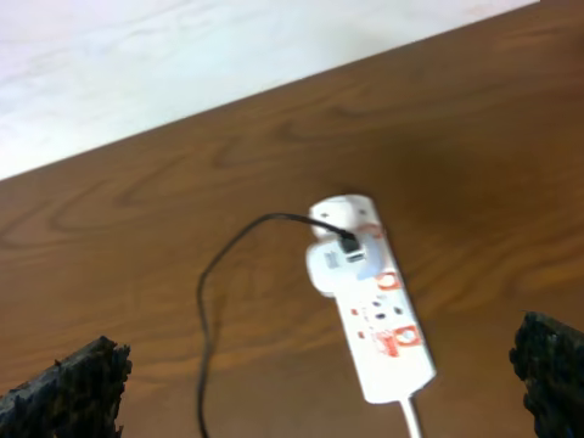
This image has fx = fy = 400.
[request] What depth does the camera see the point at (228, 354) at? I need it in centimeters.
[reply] 41.4
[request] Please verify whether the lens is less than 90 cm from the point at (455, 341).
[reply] Yes
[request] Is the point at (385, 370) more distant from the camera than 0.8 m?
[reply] No
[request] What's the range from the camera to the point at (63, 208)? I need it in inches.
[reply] 21.8
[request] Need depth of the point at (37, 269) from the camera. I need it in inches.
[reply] 20.5
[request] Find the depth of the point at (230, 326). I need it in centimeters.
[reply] 42.6
